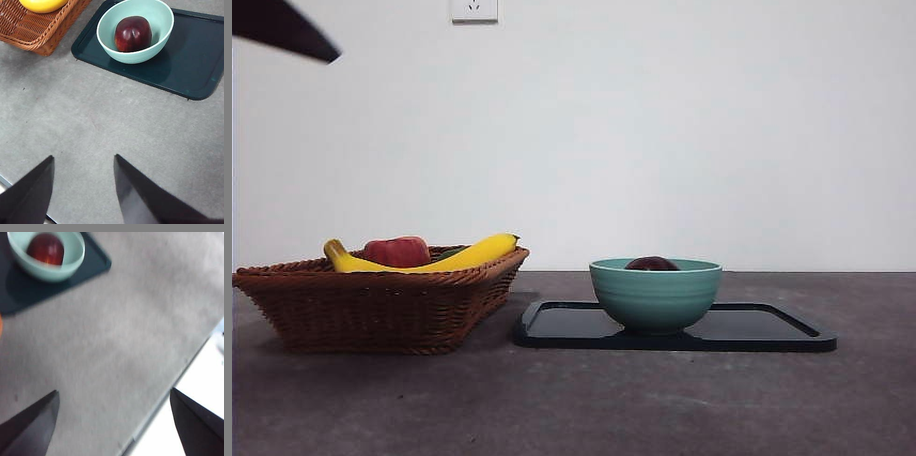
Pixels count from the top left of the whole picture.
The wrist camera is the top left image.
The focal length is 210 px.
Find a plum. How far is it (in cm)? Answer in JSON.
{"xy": [133, 33], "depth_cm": 33.0}
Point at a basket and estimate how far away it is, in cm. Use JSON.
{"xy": [31, 25], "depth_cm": 49.3}
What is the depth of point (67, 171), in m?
0.328
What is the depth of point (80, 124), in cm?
35.6
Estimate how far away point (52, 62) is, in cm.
43.7
